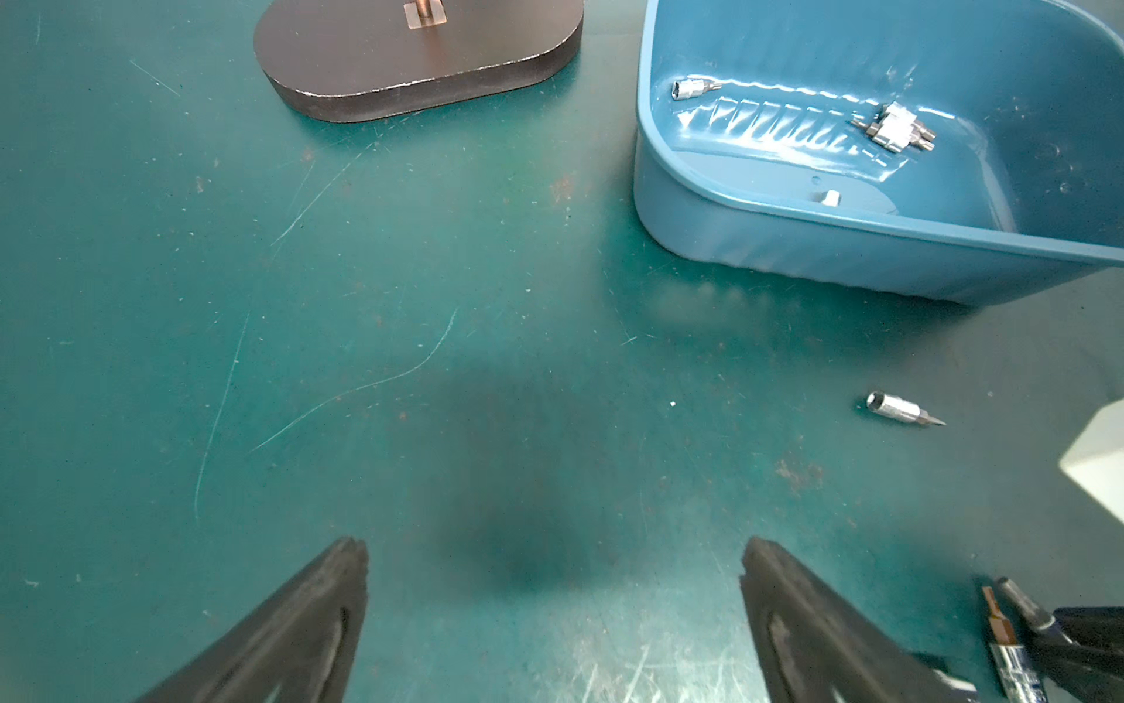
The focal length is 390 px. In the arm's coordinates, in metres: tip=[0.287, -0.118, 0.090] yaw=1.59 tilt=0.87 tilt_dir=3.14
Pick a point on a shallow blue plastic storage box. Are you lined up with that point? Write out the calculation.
Shallow blue plastic storage box: at (989, 218)
Spot straight below the gripper: (552, 545)
Offset right in the image ≈ 0.254 m
Offset up in the image ≈ 0.159 m
Image right, in the arm's axes = (cos(yaw), sin(yaw)) = (cos(1.59), sin(1.59)) = (-0.019, 1.000)
Image up, in the arm's axes = (-sin(yaw), cos(yaw)) = (-1.000, -0.019)
Move = offset right · image right + offset up · image up = 0.254 · (-0.019, 1.000) + 0.159 · (-1.000, -0.019) = (-0.164, 0.251) m
New position = tip + move = (0.287, -0.118) + (-0.164, 0.251) = (0.123, 0.133) m
Length of the move = √((-0.164)² + 0.251²) = 0.300 m
Lined up (within 0.02 m)? 0.300 ≥ 0.02, so no
